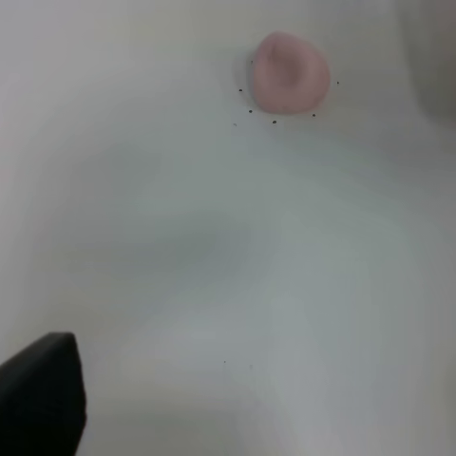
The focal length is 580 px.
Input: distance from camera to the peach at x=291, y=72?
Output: Depth: 483 millimetres.
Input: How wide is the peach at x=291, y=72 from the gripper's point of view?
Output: 69 millimetres, roughly.
